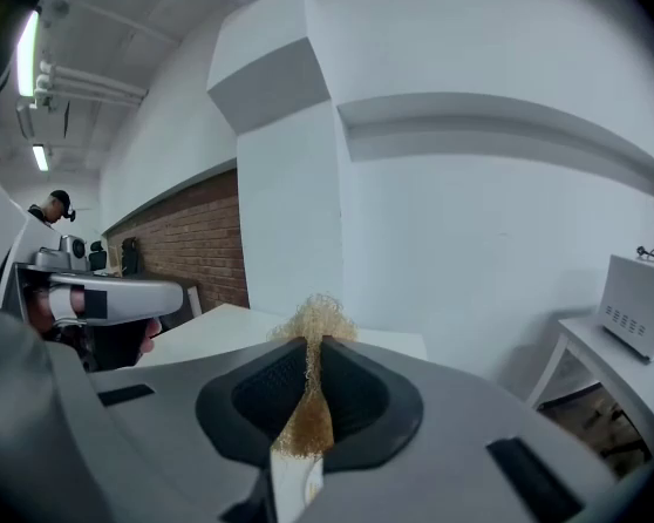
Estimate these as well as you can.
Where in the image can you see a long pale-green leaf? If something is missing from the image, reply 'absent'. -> absent
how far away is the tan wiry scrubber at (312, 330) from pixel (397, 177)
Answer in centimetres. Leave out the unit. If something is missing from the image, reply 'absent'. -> 58.7
